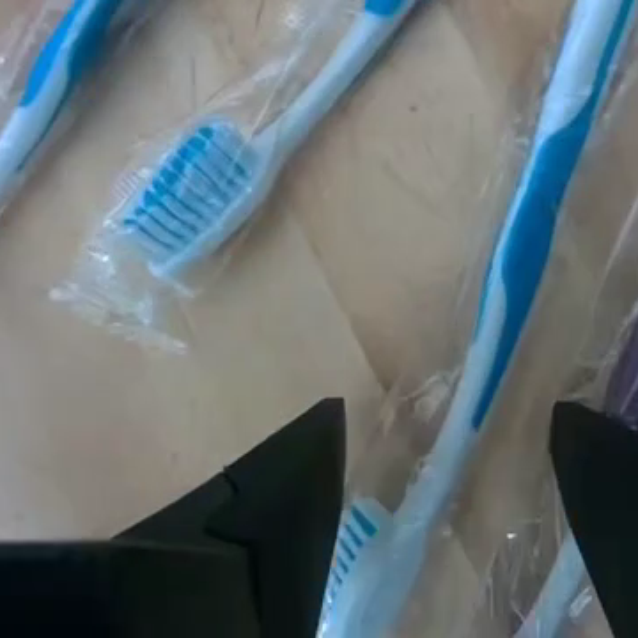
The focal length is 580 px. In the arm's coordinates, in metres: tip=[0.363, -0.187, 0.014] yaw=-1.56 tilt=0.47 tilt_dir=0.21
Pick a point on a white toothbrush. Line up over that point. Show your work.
White toothbrush: at (202, 197)
Spot straight below the gripper: (451, 423)
Gap right in the image ~ -0.051 m
Gap up in the image ~ 0.046 m
Image right, in the arm's axes = (cos(yaw), sin(yaw)) = (cos(-1.56), sin(-1.56)) = (0.011, -1.000)
Image up, in the arm's axes = (-sin(yaw), cos(yaw)) = (1.000, 0.011)
Move = gap right * image right + gap up * image up = -0.051 * (0.011, -1.000) + 0.046 * (1.000, 0.011) = (0.045, 0.052) m
Goal = tip + move = (0.363, -0.187) + (0.045, 0.052) = (0.408, -0.135) m
Length of the move = sqrt(0.045**2 + 0.052**2) = 0.069 m
Lined up before the move (within 0.02 m)? 0.069 >= 0.02, so no
